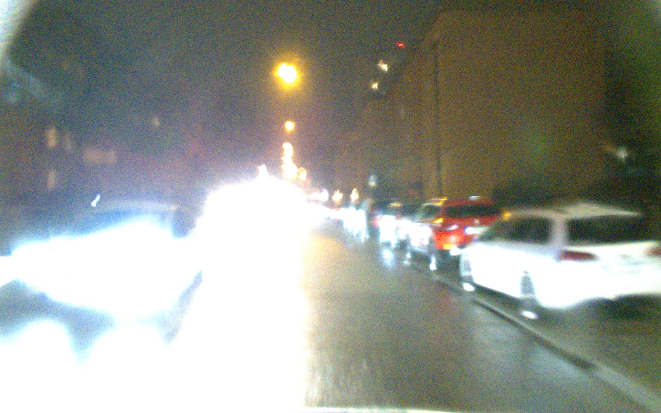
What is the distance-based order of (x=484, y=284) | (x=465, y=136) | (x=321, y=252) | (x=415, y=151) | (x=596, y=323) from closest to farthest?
(x=596, y=323) < (x=484, y=284) < (x=321, y=252) < (x=465, y=136) < (x=415, y=151)

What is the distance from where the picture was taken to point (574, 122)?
4243 cm

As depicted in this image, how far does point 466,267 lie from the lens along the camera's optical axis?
10394 mm

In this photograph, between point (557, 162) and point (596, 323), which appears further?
point (557, 162)

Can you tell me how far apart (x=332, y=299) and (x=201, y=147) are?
4546 cm

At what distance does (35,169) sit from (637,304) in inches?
1579

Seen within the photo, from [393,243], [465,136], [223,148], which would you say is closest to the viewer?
[393,243]

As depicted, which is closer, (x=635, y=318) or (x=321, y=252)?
(x=635, y=318)

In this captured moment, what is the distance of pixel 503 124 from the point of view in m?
42.3

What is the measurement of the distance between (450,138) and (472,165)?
8.33 ft

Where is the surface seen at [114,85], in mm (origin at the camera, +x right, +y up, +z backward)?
(-9938, 5050, -24952)

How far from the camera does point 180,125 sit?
25.4m

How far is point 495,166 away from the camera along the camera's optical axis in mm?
42355

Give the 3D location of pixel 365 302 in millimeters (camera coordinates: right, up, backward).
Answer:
(456, -1477, -8637)

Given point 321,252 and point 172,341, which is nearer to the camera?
point 172,341

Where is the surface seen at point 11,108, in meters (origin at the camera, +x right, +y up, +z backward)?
(-20.15, 5.62, -34.57)

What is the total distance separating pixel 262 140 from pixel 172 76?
79.0ft

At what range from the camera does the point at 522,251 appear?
25.5ft

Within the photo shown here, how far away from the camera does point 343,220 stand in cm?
3955

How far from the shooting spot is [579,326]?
664 centimetres

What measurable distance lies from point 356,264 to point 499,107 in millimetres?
31792

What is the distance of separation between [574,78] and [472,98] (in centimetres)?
791

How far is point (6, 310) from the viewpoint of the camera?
24.7 feet
